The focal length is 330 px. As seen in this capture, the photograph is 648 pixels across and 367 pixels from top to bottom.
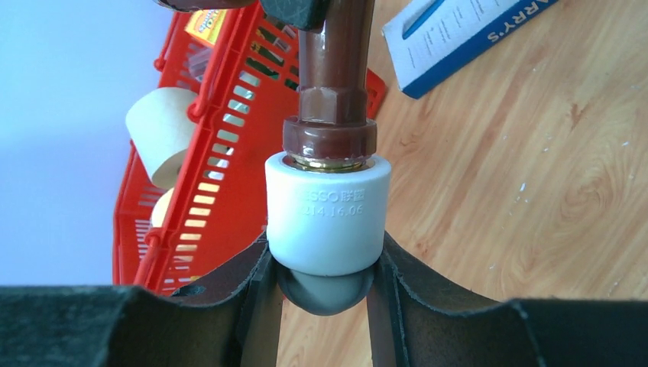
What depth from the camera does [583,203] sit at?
26.4 centimetres

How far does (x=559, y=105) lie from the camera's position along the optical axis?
0.291 m

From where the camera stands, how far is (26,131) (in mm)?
515

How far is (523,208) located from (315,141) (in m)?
0.275

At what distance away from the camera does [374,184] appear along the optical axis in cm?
9.6

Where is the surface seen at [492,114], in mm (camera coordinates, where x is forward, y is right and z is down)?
(338, 167, -74)

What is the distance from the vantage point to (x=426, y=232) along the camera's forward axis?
0.371 m

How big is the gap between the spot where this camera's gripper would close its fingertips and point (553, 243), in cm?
22.9

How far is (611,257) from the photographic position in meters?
0.244

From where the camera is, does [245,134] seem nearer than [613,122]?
No

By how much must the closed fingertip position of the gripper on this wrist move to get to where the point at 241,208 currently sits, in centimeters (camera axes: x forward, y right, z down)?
(25.5, -10.6, 0.9)

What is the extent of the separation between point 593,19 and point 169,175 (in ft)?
1.669

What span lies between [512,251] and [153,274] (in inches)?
14.48

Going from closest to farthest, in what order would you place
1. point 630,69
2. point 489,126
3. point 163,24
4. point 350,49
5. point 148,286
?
point 350,49 → point 630,69 → point 489,126 → point 148,286 → point 163,24

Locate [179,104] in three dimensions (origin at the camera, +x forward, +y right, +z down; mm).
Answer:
(462, -211, -116)

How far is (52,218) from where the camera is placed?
0.580m

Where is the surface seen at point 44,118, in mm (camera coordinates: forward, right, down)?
(520, -454, -109)

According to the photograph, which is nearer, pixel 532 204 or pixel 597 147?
pixel 597 147

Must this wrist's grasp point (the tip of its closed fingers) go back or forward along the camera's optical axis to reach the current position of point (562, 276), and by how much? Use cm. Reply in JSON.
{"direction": "forward", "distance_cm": 11.5}

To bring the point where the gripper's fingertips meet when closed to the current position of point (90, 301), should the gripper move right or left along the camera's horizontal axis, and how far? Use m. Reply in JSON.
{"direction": "left", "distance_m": 0.023}

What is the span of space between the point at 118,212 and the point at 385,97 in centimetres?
51.1

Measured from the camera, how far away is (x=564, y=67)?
294mm

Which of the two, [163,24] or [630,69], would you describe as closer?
[630,69]

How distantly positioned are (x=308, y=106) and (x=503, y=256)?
0.916 feet

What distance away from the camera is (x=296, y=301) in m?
0.110

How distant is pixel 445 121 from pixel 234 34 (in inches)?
9.59

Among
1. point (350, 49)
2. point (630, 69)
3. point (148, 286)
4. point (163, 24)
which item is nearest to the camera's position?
point (350, 49)
